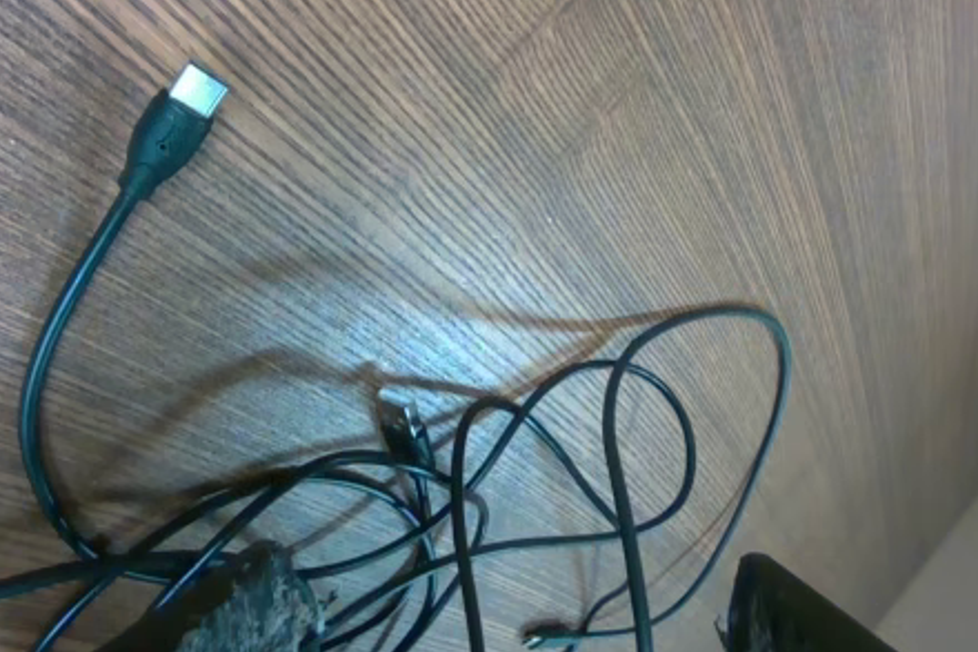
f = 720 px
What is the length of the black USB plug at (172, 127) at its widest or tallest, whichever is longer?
2.9 centimeters
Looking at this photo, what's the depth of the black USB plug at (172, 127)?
14.1 centimeters
